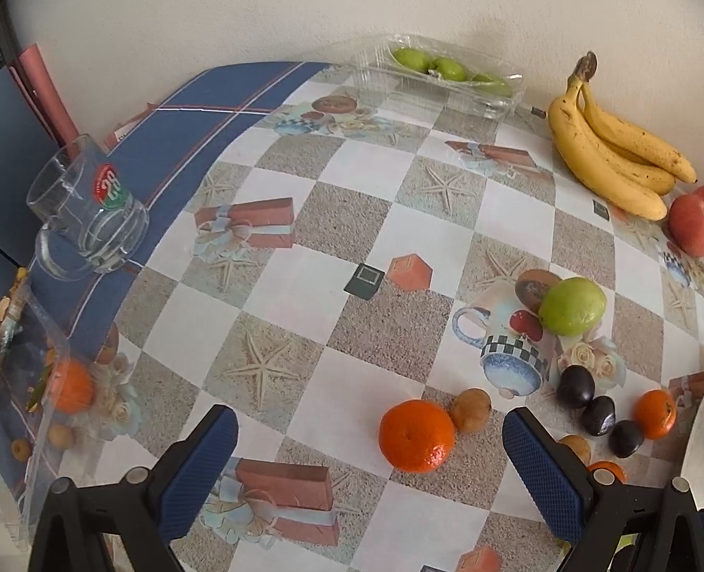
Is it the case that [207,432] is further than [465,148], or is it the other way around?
[465,148]

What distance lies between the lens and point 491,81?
278 millimetres

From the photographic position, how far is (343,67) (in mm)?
383

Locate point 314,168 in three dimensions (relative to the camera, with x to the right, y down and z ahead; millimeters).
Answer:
(-34, -104, 268)

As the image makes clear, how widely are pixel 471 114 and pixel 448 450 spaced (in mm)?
348

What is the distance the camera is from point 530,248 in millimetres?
223

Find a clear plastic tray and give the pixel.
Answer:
(440, 77)

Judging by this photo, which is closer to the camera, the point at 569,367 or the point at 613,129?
the point at 569,367

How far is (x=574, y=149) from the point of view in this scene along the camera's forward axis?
0.781ft

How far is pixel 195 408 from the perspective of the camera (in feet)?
0.61

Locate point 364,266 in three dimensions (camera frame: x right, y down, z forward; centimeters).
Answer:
(0.9, -1.4, 22.5)

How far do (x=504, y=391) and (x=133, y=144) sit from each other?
0.53 m

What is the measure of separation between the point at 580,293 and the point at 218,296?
25.1 cm

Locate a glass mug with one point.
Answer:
(86,207)

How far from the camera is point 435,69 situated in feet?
1.03

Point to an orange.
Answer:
(416, 436)

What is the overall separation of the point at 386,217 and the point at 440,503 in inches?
7.97

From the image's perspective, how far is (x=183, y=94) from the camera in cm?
41.1

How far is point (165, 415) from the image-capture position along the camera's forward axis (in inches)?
7.19

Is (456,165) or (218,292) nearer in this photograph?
(218,292)
